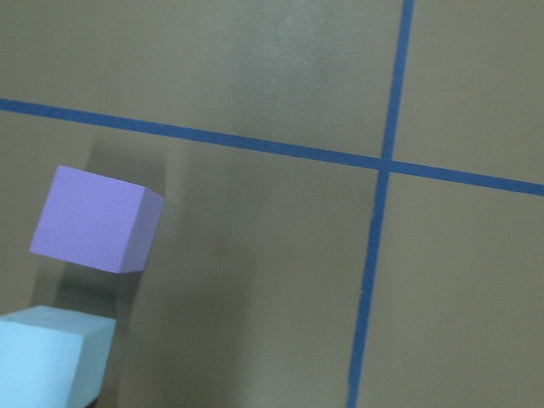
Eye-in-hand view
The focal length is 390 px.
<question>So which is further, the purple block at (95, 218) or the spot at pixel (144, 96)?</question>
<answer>the spot at pixel (144, 96)</answer>
